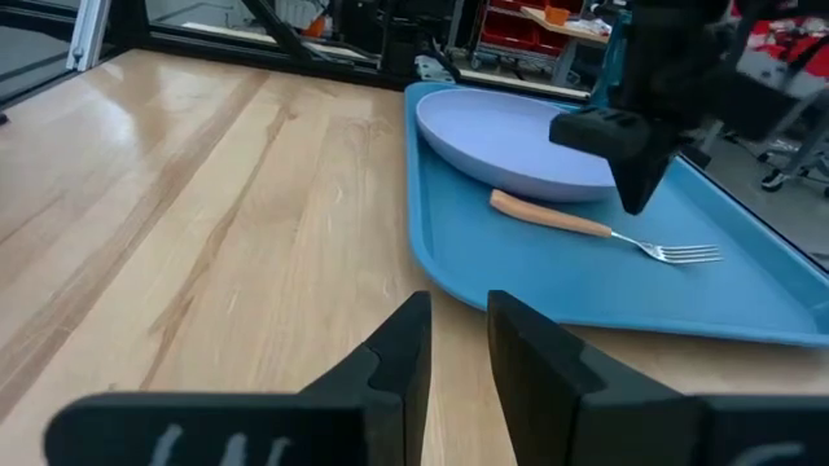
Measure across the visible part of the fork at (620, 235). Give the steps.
Real size ≈ 21.0 cm
Edge pixels: (490, 202), (717, 261)
Size in the image = √((717 − 490)² + (261 − 202)²) = 235 px
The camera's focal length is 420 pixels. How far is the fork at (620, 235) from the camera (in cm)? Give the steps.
Distance = focal length × real size / size in the image = 420 × 21.0 / 235 = 37.5 cm
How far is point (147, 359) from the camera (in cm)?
19.9
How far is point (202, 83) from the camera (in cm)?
48.2
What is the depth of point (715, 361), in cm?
27.0
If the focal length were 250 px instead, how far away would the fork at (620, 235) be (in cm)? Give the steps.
Distance = focal length × real size / size in the image = 250 × 21.0 / 235 = 22.3 cm
